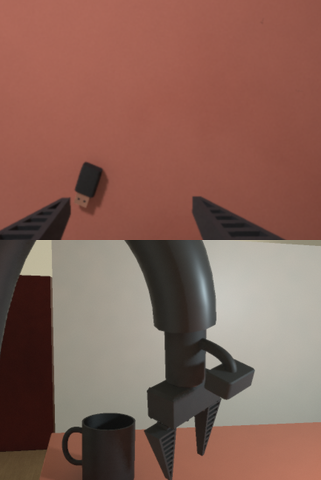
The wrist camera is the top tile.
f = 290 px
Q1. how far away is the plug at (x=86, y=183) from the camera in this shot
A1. 232 millimeters

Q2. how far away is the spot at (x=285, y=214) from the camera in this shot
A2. 225 millimeters

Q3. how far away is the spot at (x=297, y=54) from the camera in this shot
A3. 197 millimeters

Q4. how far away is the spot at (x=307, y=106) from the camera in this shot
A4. 204 millimeters

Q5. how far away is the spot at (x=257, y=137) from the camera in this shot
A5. 213 millimeters

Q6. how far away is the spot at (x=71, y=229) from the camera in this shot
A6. 254 millimeters

